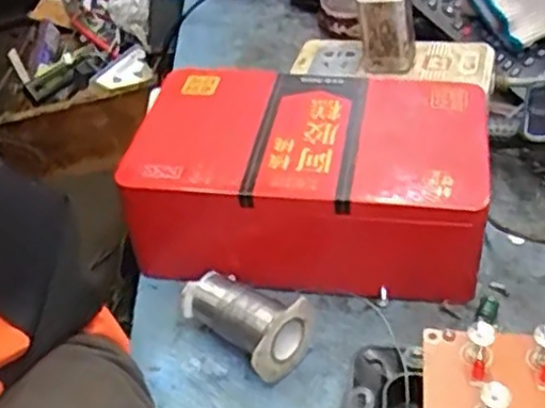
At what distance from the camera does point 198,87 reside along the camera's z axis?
475 mm

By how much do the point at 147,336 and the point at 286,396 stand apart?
0.090 meters

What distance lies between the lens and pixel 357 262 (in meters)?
0.414

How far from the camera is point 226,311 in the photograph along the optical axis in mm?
406

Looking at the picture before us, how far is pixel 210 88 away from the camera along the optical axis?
0.474m

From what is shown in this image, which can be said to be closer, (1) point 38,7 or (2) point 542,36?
(2) point 542,36

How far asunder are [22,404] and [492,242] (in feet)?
0.943

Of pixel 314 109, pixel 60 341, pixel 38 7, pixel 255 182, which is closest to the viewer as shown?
pixel 60 341

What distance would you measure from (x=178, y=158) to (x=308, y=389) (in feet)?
0.481

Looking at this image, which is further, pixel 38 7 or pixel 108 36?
pixel 38 7

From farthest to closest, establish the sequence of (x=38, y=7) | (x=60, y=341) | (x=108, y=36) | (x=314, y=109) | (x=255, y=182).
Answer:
(x=38, y=7)
(x=108, y=36)
(x=314, y=109)
(x=255, y=182)
(x=60, y=341)

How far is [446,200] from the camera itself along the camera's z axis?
383 millimetres

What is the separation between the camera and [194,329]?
0.424 meters

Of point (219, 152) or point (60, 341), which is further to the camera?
point (219, 152)

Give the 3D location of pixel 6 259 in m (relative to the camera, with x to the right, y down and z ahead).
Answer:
(-0.104, 0.022, 0.300)

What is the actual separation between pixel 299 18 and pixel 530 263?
353 millimetres

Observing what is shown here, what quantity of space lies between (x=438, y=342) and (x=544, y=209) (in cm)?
19.9

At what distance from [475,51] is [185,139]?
238 mm

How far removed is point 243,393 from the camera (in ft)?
1.283

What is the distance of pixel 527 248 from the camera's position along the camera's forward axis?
17.71 inches

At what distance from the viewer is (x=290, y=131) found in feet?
1.425

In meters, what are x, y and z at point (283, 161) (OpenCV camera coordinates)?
(0.006, -0.024, 0.414)

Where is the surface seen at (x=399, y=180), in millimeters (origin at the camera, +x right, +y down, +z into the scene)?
(68, -13, 396)
